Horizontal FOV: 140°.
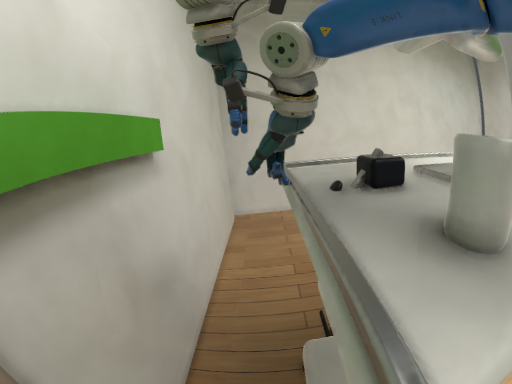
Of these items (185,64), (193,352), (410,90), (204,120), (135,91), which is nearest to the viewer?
(135,91)

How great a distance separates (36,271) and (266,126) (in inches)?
99.81

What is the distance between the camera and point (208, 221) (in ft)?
5.024

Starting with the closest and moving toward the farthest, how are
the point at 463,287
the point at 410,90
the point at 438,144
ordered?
1. the point at 463,287
2. the point at 410,90
3. the point at 438,144

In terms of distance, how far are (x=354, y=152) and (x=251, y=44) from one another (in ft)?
6.402

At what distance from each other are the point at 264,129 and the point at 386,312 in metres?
2.578

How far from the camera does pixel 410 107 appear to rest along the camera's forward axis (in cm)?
232.6

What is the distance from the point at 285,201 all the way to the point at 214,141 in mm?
1266

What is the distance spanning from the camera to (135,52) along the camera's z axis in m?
0.622

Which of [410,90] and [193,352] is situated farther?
[410,90]

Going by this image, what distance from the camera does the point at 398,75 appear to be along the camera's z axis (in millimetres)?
2212

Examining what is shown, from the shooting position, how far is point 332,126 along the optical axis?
247.2 centimetres

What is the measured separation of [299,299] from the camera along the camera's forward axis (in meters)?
1.196

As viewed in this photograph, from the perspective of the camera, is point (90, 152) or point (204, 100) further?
point (204, 100)

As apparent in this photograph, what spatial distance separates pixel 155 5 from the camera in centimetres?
70.2

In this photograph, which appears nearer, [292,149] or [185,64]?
[185,64]

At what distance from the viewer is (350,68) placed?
2.249 metres

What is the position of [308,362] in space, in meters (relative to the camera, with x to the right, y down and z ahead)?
(0.203, 0.658, 0.605)

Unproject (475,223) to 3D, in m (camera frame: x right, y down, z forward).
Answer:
(0.174, 0.025, 0.099)

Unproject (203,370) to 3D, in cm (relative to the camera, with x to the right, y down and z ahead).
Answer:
(-25.6, 87.0, 74.0)

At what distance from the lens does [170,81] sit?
987 mm

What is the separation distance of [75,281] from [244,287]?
1200 mm

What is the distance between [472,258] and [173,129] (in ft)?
3.885
